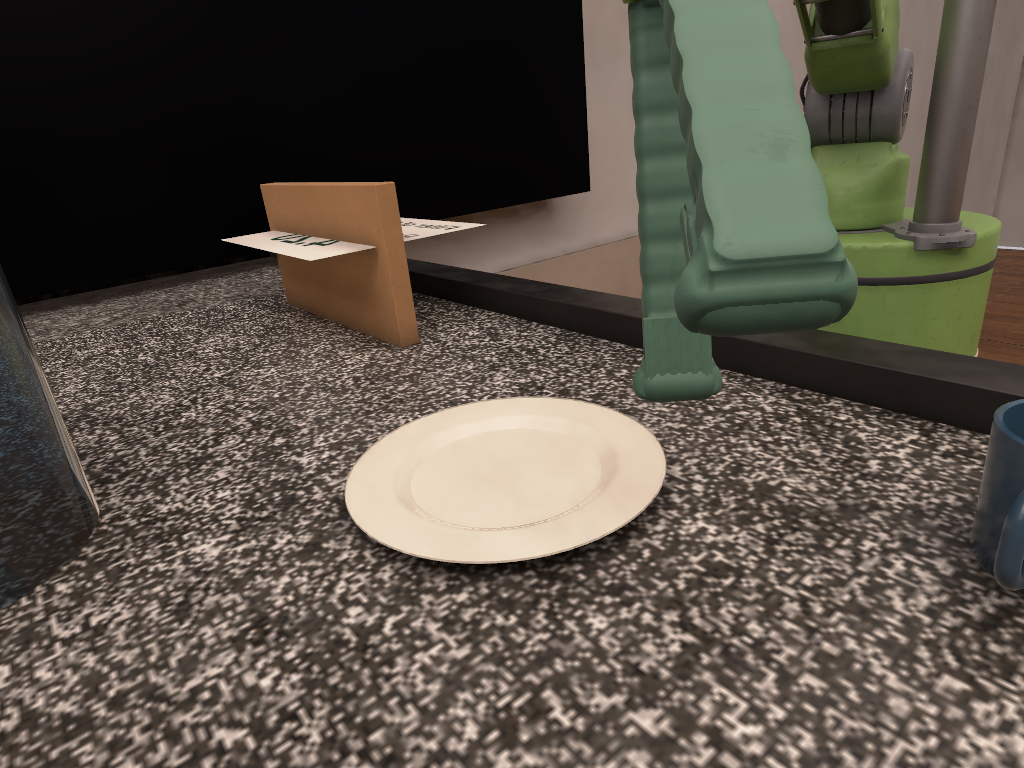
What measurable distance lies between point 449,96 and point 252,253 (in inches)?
28.55

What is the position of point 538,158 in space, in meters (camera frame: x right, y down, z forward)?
(0.087, -0.741, 2.043)

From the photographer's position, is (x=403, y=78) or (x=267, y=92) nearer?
(x=267, y=92)

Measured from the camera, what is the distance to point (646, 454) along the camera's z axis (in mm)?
504

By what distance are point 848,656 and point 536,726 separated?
16.5 centimetres

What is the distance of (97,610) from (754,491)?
0.464 meters

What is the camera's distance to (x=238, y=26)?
1.415 meters

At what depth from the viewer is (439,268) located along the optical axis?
117.1cm

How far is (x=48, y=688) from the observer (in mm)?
352

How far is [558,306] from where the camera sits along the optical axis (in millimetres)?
875

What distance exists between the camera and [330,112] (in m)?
1.589

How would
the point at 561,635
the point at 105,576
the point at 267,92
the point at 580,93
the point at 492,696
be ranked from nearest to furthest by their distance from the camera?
the point at 492,696 < the point at 561,635 < the point at 105,576 < the point at 267,92 < the point at 580,93

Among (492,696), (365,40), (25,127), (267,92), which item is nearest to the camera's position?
(492,696)

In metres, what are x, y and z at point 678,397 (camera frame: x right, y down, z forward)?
(0.083, 0.007, 0.311)

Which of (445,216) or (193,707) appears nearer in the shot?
(193,707)

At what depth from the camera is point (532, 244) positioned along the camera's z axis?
2.373 metres

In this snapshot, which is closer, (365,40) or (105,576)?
(105,576)

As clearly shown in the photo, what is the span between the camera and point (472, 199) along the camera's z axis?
1.920 m

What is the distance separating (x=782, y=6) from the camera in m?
3.007

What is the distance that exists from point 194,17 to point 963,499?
1.627m

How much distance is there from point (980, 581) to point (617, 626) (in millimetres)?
213

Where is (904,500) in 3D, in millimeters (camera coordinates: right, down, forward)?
(277, 82, 439)

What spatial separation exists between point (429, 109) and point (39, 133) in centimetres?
92.1
